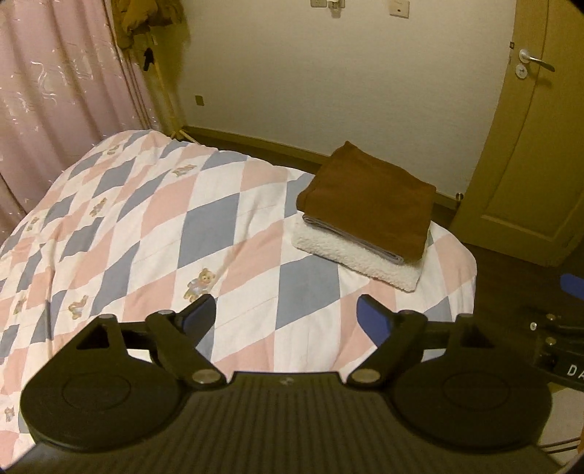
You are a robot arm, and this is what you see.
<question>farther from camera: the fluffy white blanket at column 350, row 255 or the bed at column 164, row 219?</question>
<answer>The bed.</answer>
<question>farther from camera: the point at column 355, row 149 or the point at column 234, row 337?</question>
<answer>The point at column 355, row 149.</answer>
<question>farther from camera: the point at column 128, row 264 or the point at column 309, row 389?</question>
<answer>The point at column 128, row 264.</answer>
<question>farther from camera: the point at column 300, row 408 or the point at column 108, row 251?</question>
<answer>The point at column 108, row 251.</answer>
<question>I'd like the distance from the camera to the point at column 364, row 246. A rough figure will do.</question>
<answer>501 mm.</answer>
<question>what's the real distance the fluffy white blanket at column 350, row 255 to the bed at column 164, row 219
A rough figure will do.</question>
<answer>438 mm.</answer>
